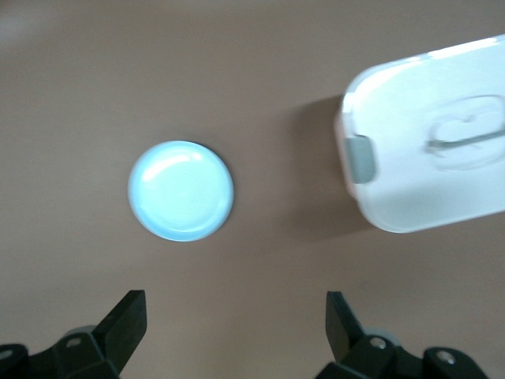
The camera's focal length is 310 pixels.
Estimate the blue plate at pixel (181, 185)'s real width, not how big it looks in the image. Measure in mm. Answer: about 194 mm
